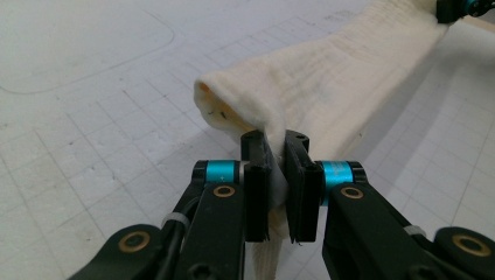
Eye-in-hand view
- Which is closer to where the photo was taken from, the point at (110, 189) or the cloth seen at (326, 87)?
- the point at (110, 189)
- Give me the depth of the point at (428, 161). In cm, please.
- around 17.4 cm
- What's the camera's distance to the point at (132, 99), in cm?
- around 18.5 cm
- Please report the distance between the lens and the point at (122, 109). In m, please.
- around 0.178 m
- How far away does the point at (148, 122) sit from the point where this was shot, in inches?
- around 6.8 in
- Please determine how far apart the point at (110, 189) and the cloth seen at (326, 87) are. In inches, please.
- around 5.9 in
